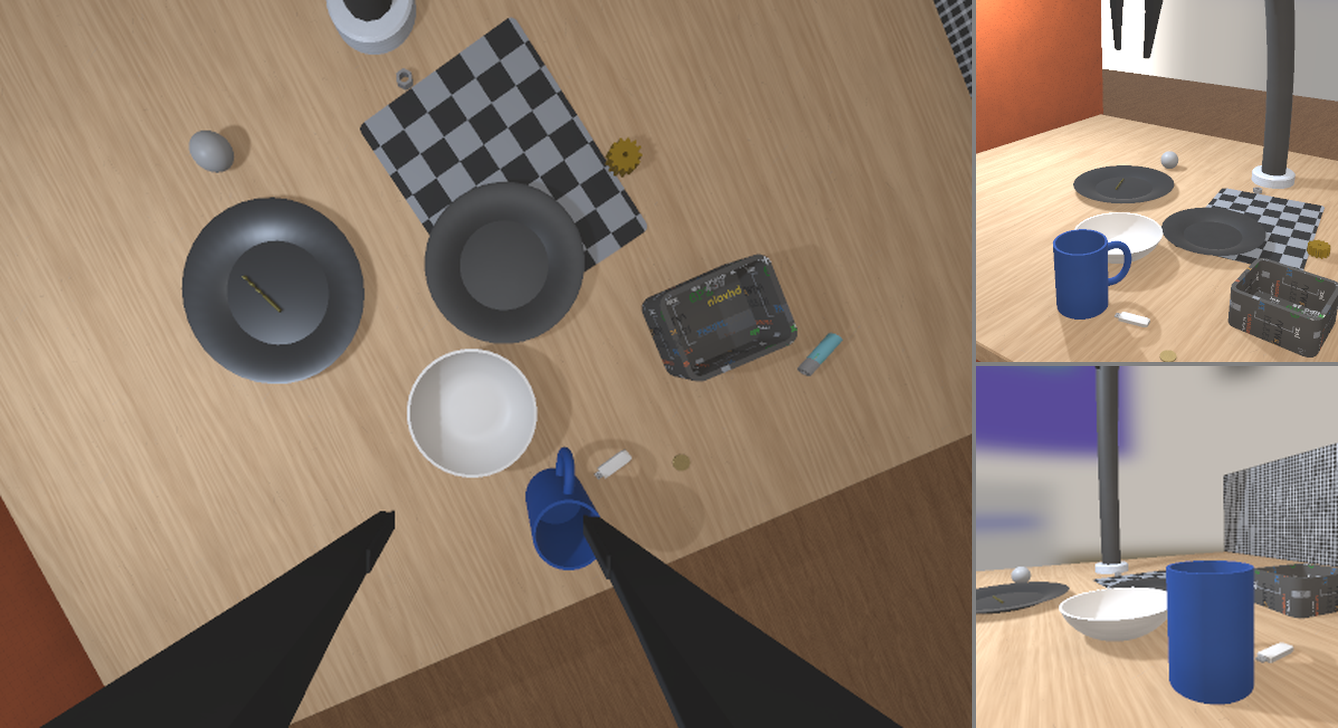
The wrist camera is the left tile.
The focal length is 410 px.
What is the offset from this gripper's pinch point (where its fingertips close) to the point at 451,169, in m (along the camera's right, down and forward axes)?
(-0.038, -0.274, 0.288)

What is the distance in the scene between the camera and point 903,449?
0.456 meters

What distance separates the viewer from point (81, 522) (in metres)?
0.487

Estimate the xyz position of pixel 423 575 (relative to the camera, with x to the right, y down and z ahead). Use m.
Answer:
(-0.072, 0.248, 0.480)

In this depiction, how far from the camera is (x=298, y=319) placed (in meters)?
0.459

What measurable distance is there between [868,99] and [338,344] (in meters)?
0.623

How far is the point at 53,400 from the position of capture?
1.566 ft

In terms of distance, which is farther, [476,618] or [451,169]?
[476,618]

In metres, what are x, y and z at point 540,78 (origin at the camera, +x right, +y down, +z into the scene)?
(0.058, -0.306, 0.438)

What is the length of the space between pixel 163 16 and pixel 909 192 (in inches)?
32.52

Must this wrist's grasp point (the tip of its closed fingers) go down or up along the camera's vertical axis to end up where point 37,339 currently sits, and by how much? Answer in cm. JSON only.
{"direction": "up", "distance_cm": 8.9}

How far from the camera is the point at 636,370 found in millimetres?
458

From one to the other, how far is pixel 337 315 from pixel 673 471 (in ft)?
1.368

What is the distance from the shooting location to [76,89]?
452 millimetres

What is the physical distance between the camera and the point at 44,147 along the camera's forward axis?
0.458 m

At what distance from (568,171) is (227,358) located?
42.9cm

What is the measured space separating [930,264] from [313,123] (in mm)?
686

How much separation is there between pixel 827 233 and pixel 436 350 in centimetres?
44.3

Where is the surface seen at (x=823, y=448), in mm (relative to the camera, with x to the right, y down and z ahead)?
(378, 94, 458)

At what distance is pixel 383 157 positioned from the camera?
44.8cm

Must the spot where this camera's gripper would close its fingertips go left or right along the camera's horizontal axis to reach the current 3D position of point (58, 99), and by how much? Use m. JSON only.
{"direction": "left", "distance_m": 0.475}

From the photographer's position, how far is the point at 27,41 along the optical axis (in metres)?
0.450

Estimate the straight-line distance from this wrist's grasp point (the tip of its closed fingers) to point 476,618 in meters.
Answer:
0.402
